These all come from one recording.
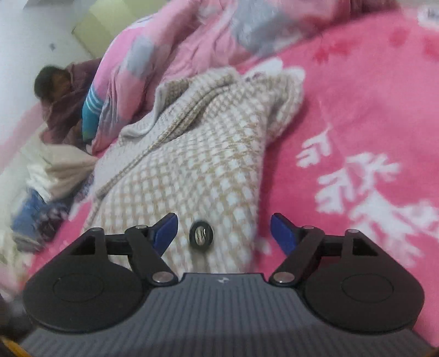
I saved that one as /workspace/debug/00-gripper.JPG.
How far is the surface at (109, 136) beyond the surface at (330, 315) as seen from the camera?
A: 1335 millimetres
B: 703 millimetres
B
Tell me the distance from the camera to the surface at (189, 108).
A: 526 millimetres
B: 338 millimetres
B
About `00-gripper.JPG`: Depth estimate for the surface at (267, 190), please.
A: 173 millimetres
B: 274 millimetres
A
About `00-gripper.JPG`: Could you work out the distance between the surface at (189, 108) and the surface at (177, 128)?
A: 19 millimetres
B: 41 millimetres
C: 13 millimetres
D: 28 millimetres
B
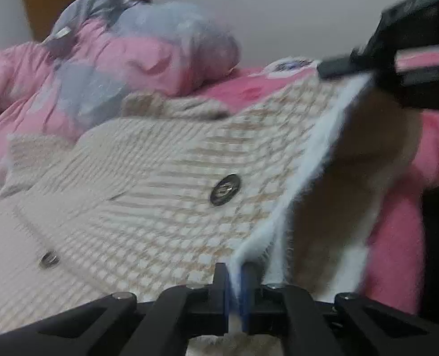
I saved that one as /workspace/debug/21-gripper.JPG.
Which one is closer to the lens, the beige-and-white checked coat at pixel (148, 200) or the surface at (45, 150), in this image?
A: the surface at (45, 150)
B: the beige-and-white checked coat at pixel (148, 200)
B
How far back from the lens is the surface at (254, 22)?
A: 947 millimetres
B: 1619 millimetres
B
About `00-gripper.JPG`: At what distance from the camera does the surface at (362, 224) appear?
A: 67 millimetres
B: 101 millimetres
B
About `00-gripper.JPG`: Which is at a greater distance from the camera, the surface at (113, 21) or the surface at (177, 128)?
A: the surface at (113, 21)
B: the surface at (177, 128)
A
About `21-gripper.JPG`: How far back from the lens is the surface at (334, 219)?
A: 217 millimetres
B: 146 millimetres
A
